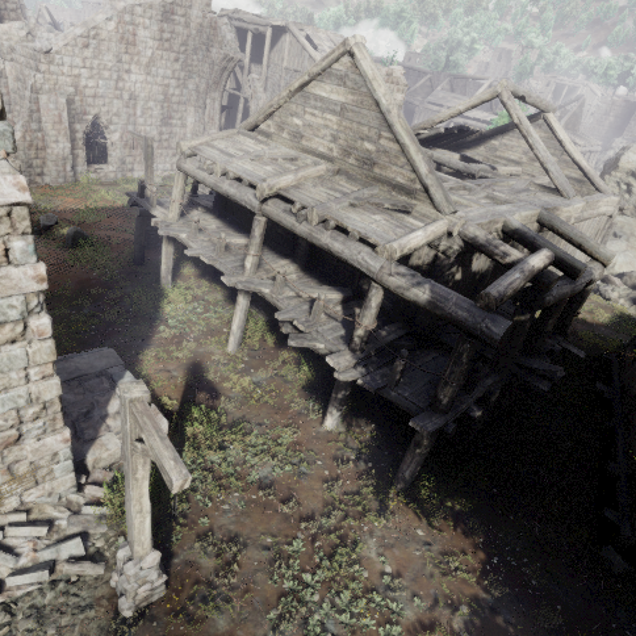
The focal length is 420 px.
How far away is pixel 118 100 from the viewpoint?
25.7 meters

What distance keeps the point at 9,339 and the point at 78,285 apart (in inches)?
423

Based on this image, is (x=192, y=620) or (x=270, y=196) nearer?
(x=192, y=620)

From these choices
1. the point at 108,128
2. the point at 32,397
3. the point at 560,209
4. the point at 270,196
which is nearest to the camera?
the point at 32,397

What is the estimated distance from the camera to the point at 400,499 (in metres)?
9.97

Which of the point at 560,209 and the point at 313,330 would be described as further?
the point at 560,209

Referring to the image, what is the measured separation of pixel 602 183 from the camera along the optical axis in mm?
20223

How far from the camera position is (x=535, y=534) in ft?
32.4

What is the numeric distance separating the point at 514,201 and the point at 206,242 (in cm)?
996

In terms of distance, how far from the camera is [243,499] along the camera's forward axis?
30.1 ft

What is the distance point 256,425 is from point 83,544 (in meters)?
4.87

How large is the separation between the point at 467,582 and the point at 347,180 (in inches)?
406

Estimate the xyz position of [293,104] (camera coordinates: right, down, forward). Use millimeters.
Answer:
(-819, -6596, 13467)

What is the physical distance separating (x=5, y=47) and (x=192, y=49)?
10.7 metres

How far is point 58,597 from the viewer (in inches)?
267

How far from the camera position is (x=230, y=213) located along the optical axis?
1613cm

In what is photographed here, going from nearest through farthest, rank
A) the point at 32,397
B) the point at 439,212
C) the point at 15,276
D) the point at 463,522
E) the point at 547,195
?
1. the point at 15,276
2. the point at 32,397
3. the point at 463,522
4. the point at 439,212
5. the point at 547,195

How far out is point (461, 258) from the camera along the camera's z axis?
37.2ft

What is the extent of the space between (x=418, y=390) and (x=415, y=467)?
1771 mm

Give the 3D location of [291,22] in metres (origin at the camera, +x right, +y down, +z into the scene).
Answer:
(-2.42, -24.36, 36.32)

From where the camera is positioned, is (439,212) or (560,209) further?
(560,209)

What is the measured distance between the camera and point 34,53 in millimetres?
22062

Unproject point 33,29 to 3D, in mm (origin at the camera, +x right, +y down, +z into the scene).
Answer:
(-24512, -24654, 35693)
